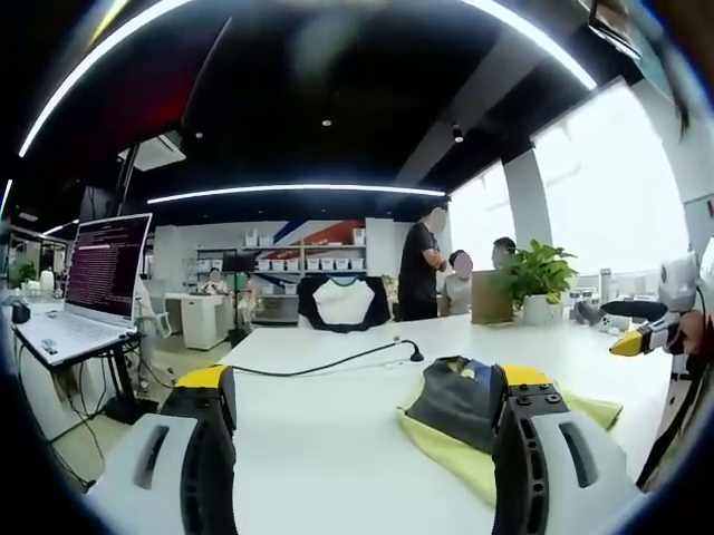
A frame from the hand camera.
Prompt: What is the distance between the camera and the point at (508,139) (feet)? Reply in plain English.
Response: Roughly 7.8 ft from the viewpoint.

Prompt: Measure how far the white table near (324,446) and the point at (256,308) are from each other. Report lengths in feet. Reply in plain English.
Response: Just about 14.1 ft.

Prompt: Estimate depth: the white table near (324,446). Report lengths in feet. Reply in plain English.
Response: Its depth is about 0.8 ft.

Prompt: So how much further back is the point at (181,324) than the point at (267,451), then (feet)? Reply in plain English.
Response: Roughly 8.6 ft.

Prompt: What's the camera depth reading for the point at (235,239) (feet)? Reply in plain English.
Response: I'd estimate 16.0 ft.

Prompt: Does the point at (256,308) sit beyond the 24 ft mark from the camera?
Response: no

